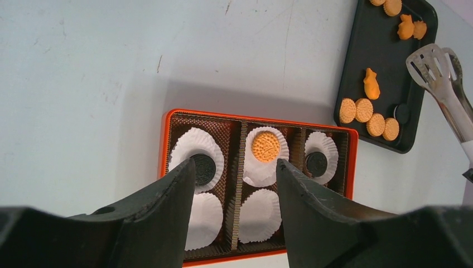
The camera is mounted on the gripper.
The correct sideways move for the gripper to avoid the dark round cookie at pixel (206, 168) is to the right.
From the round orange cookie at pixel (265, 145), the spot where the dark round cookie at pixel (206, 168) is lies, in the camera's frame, 9 cm left, 3 cm down and 4 cm back.
